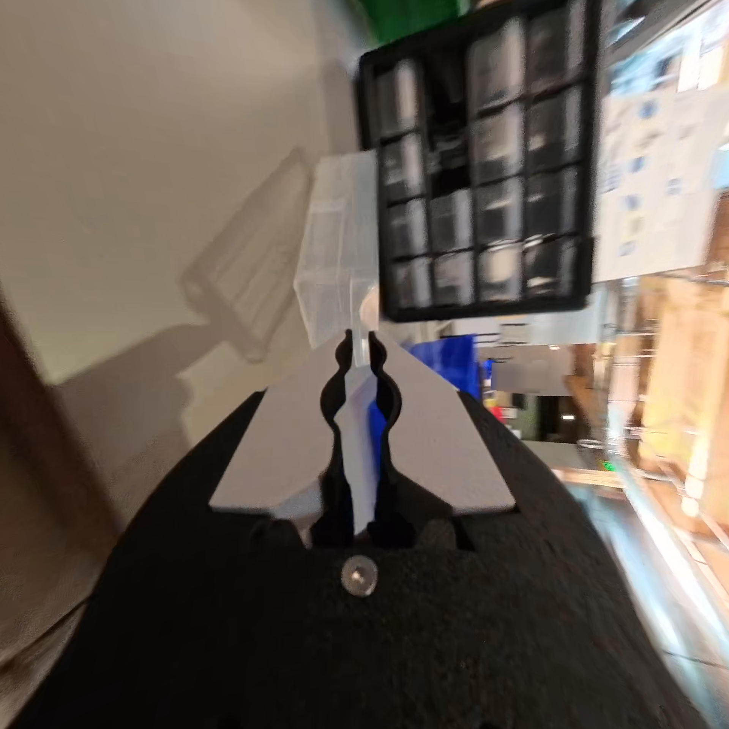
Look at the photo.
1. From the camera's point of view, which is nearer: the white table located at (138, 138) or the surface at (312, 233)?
white table located at (138, 138)
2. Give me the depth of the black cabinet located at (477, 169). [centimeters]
30.1
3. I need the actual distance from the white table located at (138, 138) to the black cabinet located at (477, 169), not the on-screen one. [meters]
0.292
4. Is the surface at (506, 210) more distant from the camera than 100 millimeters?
yes
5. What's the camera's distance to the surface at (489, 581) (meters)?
0.049
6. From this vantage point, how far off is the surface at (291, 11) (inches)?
8.2
